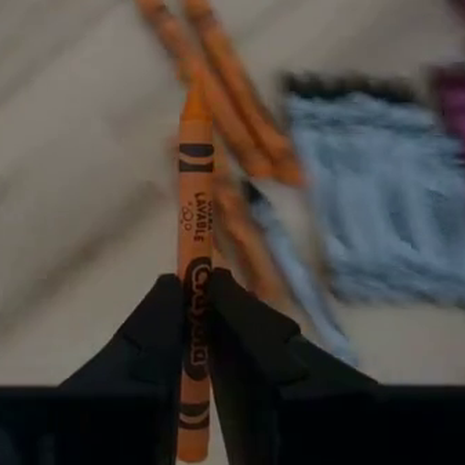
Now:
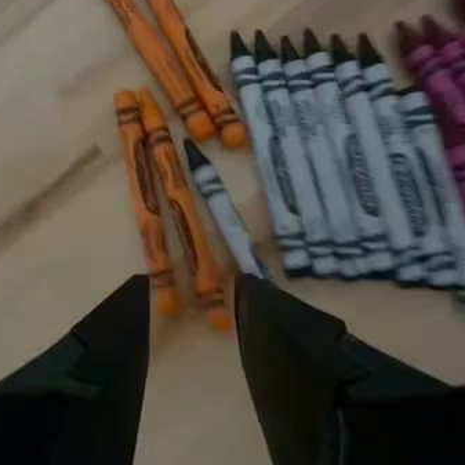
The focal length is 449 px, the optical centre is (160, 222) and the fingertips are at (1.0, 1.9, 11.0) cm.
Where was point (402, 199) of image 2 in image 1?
[440, 233]
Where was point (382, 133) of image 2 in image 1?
[423, 175]
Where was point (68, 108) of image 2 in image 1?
[120, 139]
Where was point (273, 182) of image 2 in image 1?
[329, 220]
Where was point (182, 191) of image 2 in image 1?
[244, 229]
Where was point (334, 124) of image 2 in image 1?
[384, 168]
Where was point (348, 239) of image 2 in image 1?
[395, 268]
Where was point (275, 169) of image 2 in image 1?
[331, 207]
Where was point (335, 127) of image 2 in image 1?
[385, 170]
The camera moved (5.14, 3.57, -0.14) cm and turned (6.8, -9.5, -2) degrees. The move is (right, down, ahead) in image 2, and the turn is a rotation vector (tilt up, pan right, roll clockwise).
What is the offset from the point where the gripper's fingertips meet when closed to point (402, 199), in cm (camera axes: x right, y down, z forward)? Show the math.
Same point in image 1: (440, 233)
Lens distortion: small
Without the rotation = (440, 233) rotated by (-6.8, 9.5, 2) degrees = (559, 305)
Parallax in x = 559 − 402 = 157 px
Pixels from centre = 559 − 160 = 399 px
Depth = (focal length × move right − pixels from centre × move ahead) ÷ parallax = (449 × 5.14 − 399 × (-0.14)) ÷ 157 = (2307.86 − (-55.86)) ÷ 157 = 2363.72 ÷ 157 = 15.1 cm
Right of the camera = (x − centre x) × depth ÷ focal length = (402 − 160) × 15.1 ÷ 449 = 8.1 cm
Down from the camera = (y − centre y) × depth ÷ focal length = (199 − 222) × 15.1 ÷ 449 = -0.8 cm
Offset = (right, down, depth) − fingertips = (8.1, -0.8, 15.1) − (1.0, 1.9, 11.0) = (7.1, -2.7, 4.1) cm
Between the fingers? no
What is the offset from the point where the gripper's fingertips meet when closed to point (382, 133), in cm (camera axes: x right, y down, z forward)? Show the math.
Same point in image 1: (423, 175)
Lens distortion: small
Without the rotation = (423, 175) rotated by (-6.8, 9.5, 2) degrees = (534, 238)
Parallax in x = 534 − 382 = 152 px
Pixels from centre = 534 − 160 = 374 px
Depth = (focal length × move right − pixels from centre × move ahead) ÷ parallax = (449 × 5.14 − 374 × (-0.14)) ÷ 152 = (2307.86 − (-52.36)) ÷ 152 = 2360.22 ÷ 152 = 15.5 cm
Right of the camera = (x − centre x) × depth ÷ focal length = (382 − 160) × 15.5 ÷ 449 = 7.7 cm
Down from the camera = (y − centre y) × depth ÷ focal length = (133 − 222) × 15.5 ÷ 449 = -3.1 cm
Offset = (right, down, depth) − fingertips = (7.7, -3.1, 15.5) − (1.0, 1.9, 11.0) = (6.7, -5.0, 4.5) cm
Between the fingers? no
